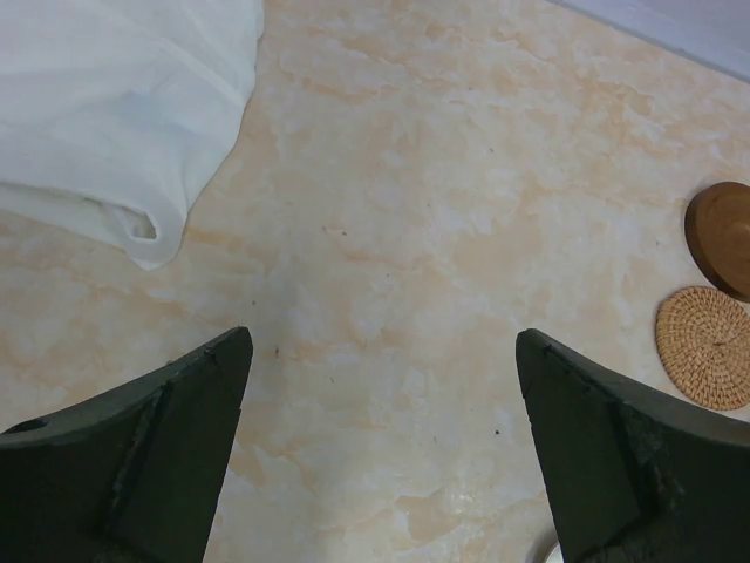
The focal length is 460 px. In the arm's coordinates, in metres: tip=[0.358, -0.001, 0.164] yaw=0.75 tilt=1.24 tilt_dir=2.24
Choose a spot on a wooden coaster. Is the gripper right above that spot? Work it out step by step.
Wooden coaster: pixel (717, 217)
Where the gripper would land: (332, 394)
Offset right in the image ≈ 0.323 m
Offset up in the image ≈ 0.157 m
Image right, in the arm's axes = (cos(yaw), sin(yaw)) = (cos(0.75), sin(0.75)) = (0.732, 0.682)
Image up, in the arm's axes = (-sin(yaw), cos(yaw)) = (-0.682, 0.732)
Move = offset right × image right + offset up × image up = 0.323 × (0.732, 0.682) + 0.157 × (-0.682, 0.732) = (0.129, 0.335) m
Target = tip + move = (0.358, -0.001) + (0.129, 0.335) = (0.487, 0.334) m
Length of the move = √(0.129² + 0.335²) = 0.359 m
Lined up (within 0.02 m)? 0.359 ≥ 0.02, so no
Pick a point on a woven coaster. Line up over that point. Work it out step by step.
Woven coaster: pixel (701, 323)
Where the gripper would land: (332, 394)
Offset right in the image ≈ 0.287 m
Offset up in the image ≈ 0.063 m
Image right, in the arm's axes = (cos(yaw), sin(yaw)) = (cos(0.75), sin(0.75)) = (0.732, 0.682)
Image up, in the arm's axes = (-sin(yaw), cos(yaw)) = (-0.682, 0.732)
Move = offset right × image right + offset up × image up = 0.287 × (0.732, 0.682) + 0.063 × (-0.682, 0.732) = (0.167, 0.242) m
Target = tip + move = (0.358, -0.001) + (0.167, 0.242) = (0.525, 0.241) m
Length of the move = √(0.167² + 0.242²) = 0.294 m
Already lined up (within 0.02 m)? 0.294 ≥ 0.02, so no
